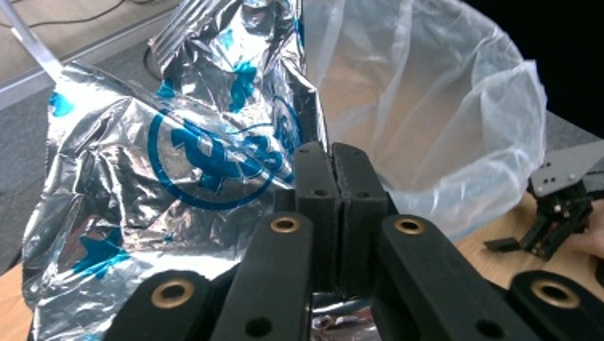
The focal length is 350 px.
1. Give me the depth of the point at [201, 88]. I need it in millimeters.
164 mm
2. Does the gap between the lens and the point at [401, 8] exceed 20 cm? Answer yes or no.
yes
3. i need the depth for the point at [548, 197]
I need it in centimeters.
41.7 cm
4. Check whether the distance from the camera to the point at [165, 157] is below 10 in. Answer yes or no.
yes
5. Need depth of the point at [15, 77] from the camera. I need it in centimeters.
148.7 cm
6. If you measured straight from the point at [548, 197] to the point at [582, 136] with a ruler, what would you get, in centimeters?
107.7 cm
